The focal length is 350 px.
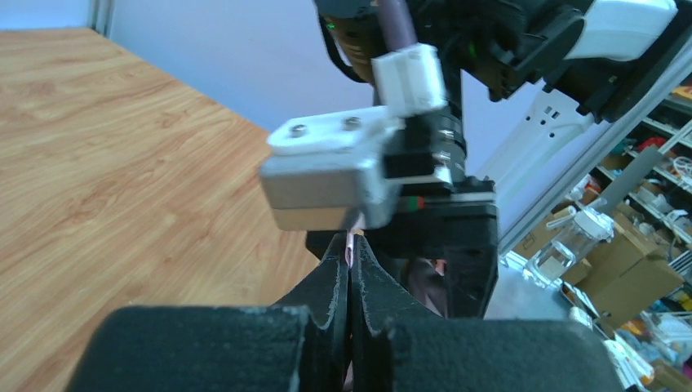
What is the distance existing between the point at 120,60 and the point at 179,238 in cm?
46.1

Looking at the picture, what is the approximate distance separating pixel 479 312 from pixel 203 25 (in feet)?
2.532

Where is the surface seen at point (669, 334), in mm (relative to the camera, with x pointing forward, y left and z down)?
(3030, -2754, 1170)

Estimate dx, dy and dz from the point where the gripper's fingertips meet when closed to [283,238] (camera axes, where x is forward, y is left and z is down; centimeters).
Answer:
(35.9, 9.7, 3.8)

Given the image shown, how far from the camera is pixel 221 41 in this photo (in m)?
0.723

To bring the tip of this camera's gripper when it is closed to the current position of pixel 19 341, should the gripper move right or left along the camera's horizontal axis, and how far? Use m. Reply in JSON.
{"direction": "left", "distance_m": 0.251}

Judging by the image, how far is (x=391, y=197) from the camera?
4.52 inches

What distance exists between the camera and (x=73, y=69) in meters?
0.566

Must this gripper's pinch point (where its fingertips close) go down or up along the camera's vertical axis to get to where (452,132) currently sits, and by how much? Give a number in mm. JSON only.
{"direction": "up", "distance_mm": 54}

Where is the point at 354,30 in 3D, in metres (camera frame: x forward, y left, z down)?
(0.152, -0.001, -0.073)

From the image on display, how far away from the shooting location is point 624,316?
2694mm

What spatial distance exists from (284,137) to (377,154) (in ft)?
0.114

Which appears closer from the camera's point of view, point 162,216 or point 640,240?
point 162,216

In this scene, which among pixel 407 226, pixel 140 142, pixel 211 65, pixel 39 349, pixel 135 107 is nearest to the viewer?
pixel 407 226

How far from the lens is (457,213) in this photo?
0.482ft

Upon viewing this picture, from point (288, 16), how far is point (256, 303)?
553 millimetres

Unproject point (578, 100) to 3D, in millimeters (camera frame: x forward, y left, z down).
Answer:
(391, -254, -111)

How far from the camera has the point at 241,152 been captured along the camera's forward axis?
2.060 ft

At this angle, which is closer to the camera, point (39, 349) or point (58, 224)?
point (39, 349)

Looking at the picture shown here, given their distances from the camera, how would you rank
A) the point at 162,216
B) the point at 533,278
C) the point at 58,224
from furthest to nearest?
the point at 533,278 > the point at 162,216 > the point at 58,224

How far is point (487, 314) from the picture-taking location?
0.613m

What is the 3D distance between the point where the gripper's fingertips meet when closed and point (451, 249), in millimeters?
43

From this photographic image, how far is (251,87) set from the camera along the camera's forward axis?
0.758 m

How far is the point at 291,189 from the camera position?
0.111 m

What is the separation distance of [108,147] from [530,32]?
509 mm

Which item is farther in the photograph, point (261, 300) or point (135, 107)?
point (135, 107)

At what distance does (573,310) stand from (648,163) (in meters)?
2.698
